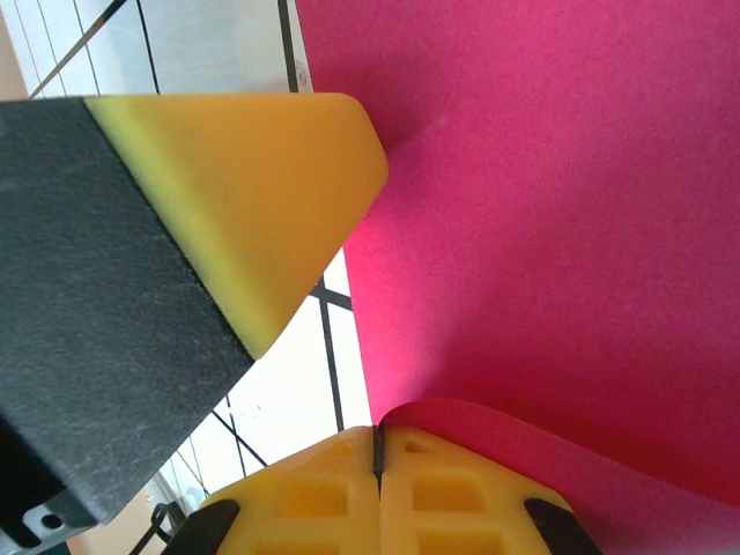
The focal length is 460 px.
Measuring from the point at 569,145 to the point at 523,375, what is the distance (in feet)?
0.131

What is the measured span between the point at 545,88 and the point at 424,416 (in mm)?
59

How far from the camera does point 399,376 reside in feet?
0.360

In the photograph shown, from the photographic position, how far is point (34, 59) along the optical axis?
376 millimetres

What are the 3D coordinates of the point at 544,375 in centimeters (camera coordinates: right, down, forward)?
(3.0, 1.6, 7.8)

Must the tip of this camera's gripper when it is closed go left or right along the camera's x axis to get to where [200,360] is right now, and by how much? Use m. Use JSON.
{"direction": "left", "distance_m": 0.024}

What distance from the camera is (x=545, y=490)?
6.5 cm

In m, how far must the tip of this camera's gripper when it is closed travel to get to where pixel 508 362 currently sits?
0.032

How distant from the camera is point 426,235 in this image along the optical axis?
0.090 metres

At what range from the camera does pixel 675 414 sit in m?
0.063

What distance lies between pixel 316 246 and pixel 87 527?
2.21 inches

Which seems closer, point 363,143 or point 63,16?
point 363,143

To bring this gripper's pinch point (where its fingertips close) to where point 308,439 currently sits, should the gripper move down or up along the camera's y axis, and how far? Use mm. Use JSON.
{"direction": "down", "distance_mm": 23}

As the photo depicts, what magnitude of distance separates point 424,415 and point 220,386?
41 mm

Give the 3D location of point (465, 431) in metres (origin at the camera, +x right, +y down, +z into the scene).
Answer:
(0.017, 0.026, 0.079)

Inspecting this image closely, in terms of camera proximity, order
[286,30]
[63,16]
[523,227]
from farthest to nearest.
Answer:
[63,16]
[286,30]
[523,227]

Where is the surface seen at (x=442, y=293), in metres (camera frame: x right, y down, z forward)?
(0.014, 0.002, 0.091)

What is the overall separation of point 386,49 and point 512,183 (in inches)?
1.41

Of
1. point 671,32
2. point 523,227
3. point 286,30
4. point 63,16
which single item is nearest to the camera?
point 671,32

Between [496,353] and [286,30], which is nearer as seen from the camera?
[496,353]

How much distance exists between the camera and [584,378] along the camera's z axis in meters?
0.072

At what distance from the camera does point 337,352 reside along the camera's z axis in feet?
0.429

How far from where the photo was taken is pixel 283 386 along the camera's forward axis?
0.550 feet

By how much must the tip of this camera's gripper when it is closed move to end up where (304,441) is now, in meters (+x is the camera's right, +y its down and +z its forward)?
(-0.026, 0.024, 0.074)

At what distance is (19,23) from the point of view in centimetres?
38.0

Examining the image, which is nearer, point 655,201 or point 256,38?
point 655,201

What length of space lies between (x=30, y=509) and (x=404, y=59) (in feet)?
0.315
